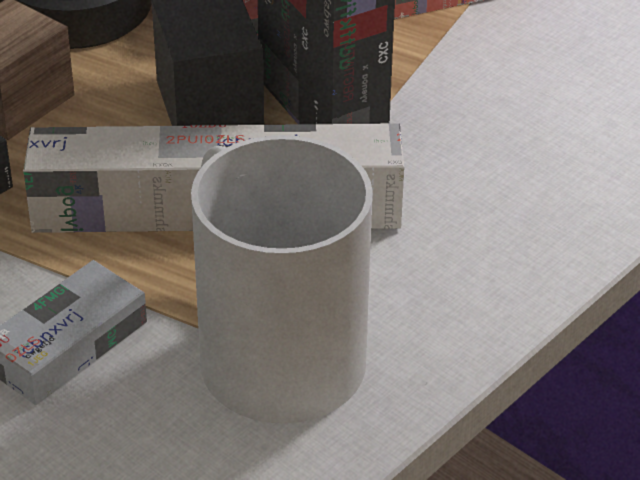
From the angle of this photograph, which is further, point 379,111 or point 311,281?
point 379,111

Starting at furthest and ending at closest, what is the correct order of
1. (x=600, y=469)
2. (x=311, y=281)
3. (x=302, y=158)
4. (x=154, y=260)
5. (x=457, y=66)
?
1. (x=600, y=469)
2. (x=457, y=66)
3. (x=154, y=260)
4. (x=302, y=158)
5. (x=311, y=281)

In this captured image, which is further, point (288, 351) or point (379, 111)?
point (379, 111)

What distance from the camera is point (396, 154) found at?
932 millimetres

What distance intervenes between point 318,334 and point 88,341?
125 millimetres

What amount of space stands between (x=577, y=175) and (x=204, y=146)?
0.215 m

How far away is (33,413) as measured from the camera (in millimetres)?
855

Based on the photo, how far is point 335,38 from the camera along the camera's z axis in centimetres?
93.8

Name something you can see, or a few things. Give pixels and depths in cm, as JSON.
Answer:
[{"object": "mug", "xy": [284, 299], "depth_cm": 79.6}, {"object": "block", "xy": [208, 62], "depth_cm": 97.4}]

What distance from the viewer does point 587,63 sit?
3.515 feet

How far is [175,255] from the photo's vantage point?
937 millimetres

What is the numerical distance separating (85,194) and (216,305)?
0.486 feet

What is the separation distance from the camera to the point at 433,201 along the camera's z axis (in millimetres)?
975

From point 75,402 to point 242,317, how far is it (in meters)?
0.108

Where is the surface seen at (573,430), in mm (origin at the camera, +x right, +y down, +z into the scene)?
(265, 199, 1842)

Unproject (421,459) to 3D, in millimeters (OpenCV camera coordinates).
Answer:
(49, 105, 844)

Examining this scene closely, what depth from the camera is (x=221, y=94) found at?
991 millimetres

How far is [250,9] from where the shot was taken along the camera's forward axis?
1.055 metres
